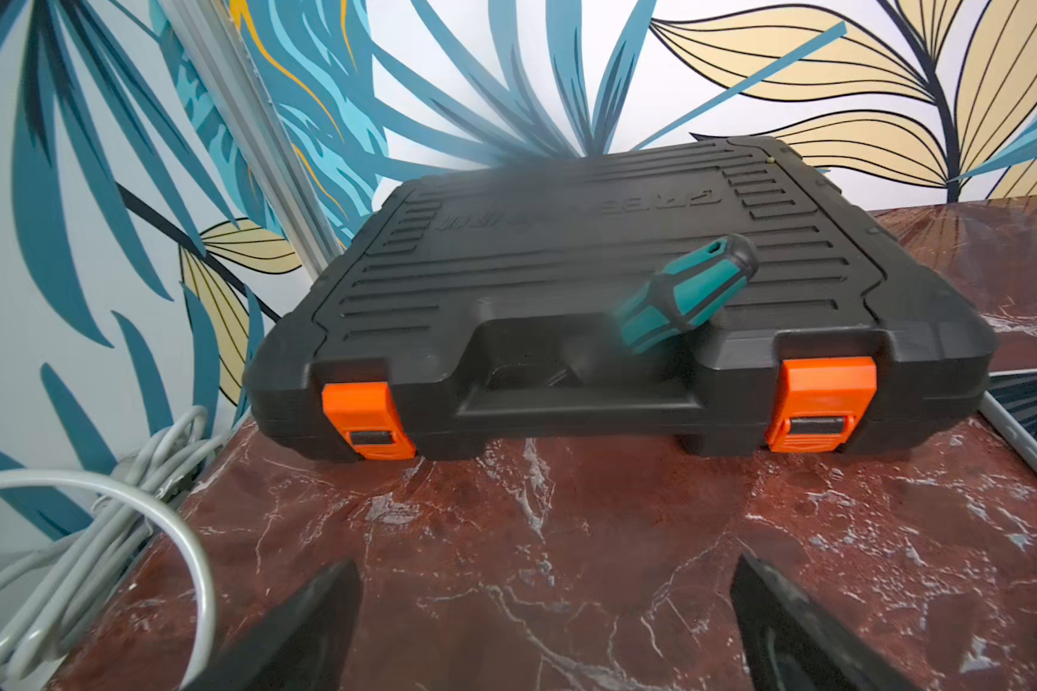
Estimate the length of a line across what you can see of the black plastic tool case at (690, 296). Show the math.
Physical size ≈ 34.3 cm
Opposite edges: (302, 301), (958, 293)
Size in pixels = sqrt((958 - 302)^2 + (301 - 293)^2) = 656 px
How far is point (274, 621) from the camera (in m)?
0.07
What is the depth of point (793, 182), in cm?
28.0
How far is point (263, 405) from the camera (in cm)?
21.3
